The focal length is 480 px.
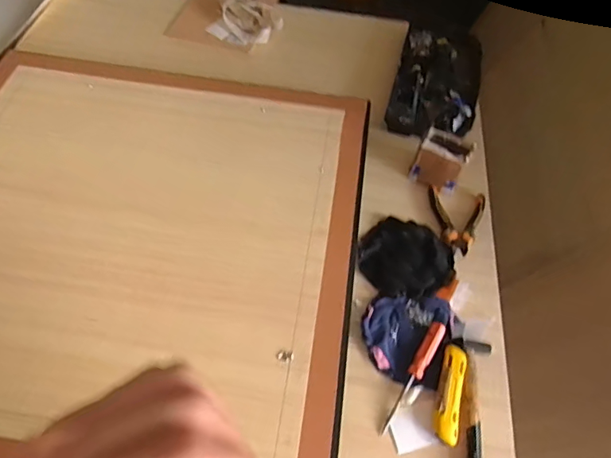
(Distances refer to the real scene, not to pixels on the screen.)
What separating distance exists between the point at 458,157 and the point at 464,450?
46.6 cm

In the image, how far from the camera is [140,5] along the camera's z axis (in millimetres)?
1144

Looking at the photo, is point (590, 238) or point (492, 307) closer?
point (492, 307)

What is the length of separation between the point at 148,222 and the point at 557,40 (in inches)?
60.91

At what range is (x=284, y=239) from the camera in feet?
2.541

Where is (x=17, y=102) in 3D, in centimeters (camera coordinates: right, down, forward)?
(-53.2, -23.4, 88.8)

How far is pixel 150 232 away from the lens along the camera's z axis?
77.7cm

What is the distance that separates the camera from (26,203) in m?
0.761

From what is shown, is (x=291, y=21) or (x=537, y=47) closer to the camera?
(x=291, y=21)

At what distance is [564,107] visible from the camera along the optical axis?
1591mm

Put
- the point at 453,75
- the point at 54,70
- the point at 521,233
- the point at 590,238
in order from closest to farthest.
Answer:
the point at 54,70, the point at 453,75, the point at 590,238, the point at 521,233

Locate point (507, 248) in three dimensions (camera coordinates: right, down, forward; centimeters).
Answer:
(67.8, 6.6, 162.9)

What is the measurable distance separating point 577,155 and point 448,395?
3.802 feet

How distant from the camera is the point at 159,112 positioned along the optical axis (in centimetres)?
92.3

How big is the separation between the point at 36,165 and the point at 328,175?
0.493 meters

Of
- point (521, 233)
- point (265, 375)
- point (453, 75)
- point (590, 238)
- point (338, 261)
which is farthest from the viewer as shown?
point (521, 233)

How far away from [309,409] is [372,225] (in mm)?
344

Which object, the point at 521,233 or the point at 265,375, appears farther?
the point at 521,233

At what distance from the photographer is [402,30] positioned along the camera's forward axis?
3.725 feet

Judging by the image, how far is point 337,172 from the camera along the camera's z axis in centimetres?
84.0

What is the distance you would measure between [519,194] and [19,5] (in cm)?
156.9

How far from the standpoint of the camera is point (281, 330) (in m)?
0.679

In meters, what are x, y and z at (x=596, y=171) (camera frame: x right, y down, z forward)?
(0.854, -0.169, 1.425)
